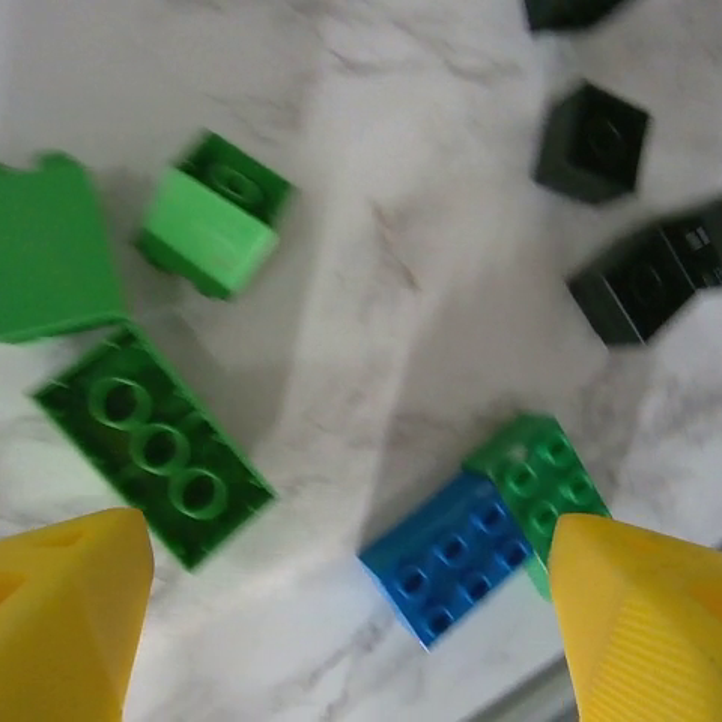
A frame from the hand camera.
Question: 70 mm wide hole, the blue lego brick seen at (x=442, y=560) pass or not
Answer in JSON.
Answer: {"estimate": true}

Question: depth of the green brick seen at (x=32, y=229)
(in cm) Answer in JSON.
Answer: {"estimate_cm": 13.8}

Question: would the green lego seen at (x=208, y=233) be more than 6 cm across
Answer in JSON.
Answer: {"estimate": false}

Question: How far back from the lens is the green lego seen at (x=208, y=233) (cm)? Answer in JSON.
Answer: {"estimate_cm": 15.8}

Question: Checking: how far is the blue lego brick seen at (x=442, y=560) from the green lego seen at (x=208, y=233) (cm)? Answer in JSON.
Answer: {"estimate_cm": 11.8}

